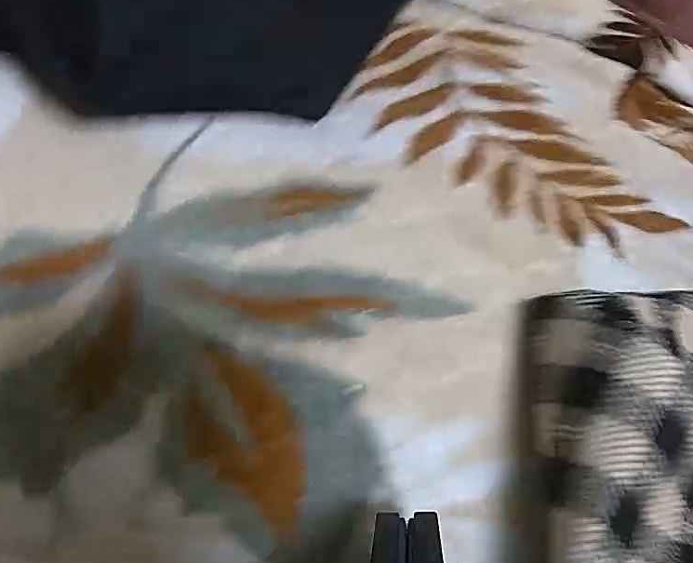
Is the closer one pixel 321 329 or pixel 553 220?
pixel 321 329

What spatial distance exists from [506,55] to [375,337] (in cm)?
19.1

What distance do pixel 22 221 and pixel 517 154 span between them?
18.8 cm

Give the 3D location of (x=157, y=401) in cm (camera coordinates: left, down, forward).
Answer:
(4.6, 2.8, 13.2)

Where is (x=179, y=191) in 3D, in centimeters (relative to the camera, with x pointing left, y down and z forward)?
(5.4, -3.0, 18.0)

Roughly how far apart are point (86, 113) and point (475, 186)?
6.07 inches

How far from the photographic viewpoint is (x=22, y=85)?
0.718 feet

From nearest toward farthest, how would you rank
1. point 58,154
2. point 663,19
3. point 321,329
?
point 321,329 < point 58,154 < point 663,19

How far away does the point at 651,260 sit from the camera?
0.684 ft

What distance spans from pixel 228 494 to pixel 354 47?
188mm

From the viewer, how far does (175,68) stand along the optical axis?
19.4 centimetres

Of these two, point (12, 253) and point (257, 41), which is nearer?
point (12, 253)

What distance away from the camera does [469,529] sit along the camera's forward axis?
0.128m

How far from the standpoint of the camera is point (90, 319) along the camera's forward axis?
0.145m

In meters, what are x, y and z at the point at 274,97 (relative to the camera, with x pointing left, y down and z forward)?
(0.028, -0.072, 0.213)

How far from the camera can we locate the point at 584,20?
28.6 cm

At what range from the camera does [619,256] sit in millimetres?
205

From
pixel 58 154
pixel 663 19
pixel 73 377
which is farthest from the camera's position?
pixel 663 19

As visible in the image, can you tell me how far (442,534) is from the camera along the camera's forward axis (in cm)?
12.6

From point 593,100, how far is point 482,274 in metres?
0.157

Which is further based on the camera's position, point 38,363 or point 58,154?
point 58,154

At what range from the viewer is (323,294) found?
162 mm
